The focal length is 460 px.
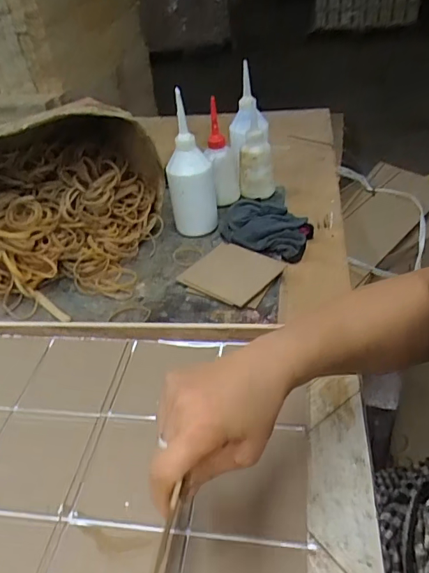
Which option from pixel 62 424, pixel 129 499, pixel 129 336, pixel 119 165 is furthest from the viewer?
pixel 119 165

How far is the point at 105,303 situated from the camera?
631mm

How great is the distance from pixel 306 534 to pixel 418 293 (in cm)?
22.7

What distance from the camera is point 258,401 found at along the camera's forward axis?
30.9cm

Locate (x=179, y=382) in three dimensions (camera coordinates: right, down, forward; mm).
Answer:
(-24, 66, 313)

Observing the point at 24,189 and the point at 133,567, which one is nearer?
the point at 133,567

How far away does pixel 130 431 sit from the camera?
1.556 ft

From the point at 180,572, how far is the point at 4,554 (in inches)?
6.17

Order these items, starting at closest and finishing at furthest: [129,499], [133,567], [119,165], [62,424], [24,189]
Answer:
[133,567] < [129,499] < [62,424] < [24,189] < [119,165]

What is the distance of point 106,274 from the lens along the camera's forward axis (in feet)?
2.200

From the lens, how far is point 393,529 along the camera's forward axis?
434 mm

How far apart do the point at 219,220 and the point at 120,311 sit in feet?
0.815

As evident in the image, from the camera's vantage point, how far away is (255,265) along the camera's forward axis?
2.171 ft

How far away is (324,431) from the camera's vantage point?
0.445m

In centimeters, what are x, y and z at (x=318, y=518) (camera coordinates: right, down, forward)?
(8.9, 19.6, 38.9)

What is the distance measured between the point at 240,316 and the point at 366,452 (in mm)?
220

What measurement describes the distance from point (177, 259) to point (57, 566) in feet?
1.392

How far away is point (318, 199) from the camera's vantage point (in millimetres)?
880

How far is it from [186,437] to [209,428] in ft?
0.048

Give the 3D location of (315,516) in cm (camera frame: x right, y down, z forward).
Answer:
(8.6, 19.6, 39.0)

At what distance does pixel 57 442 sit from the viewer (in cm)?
46.8

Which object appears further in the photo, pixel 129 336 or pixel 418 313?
pixel 129 336

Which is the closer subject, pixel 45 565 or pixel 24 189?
pixel 45 565
